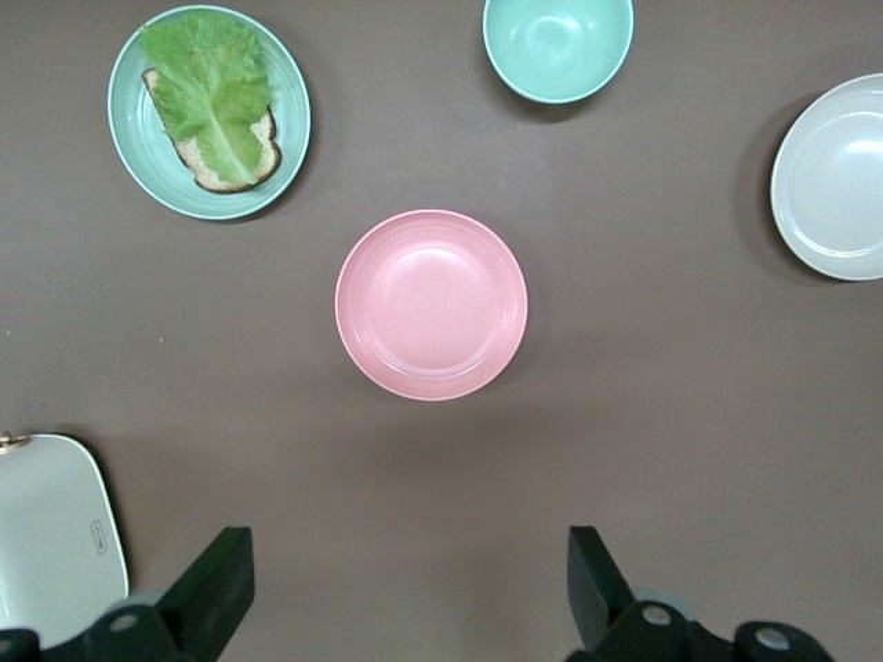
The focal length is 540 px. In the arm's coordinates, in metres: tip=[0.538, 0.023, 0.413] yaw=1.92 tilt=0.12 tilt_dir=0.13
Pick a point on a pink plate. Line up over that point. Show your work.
Pink plate: pixel (431, 304)
Spot straight below the gripper: (446, 316)
Offset right in the image: about -0.015 m
Offset up in the image: about 0.014 m
Image right, in the arm's axes = (cos(yaw), sin(yaw)) = (cos(1.92), sin(1.92)) = (-0.342, 0.940)
Image up, in the arm's axes = (-sin(yaw), cos(yaw)) = (-0.940, -0.342)
Move = offset right * image right + offset up * image up = -0.015 * (-0.342, 0.940) + 0.014 * (-0.940, -0.342) = (-0.008, -0.019) m
Target = tip + move = (0.538, 0.023) + (-0.008, -0.019) = (0.530, 0.004) m
Length of the move = sqrt((-0.008)^2 + (-0.019)^2) = 0.021 m
Lined up before moving (within 0.02 m)? 0.021 >= 0.02, so no
